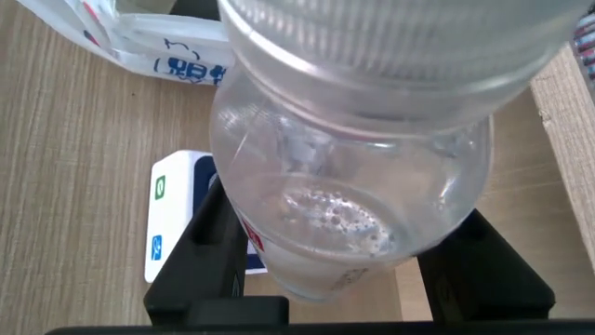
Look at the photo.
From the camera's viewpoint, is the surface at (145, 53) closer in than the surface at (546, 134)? No.
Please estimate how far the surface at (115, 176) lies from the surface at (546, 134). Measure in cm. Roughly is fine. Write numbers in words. Thirty-one centimetres.
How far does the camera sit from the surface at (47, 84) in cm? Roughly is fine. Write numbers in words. Twenty-three centimetres.
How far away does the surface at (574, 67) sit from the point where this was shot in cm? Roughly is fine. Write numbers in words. Nineteen centimetres.
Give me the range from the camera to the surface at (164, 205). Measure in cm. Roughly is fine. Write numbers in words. Twenty-two centimetres.
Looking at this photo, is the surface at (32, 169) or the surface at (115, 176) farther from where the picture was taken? The surface at (115, 176).
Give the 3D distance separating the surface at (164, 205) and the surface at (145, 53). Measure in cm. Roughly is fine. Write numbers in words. Twelve centimetres.
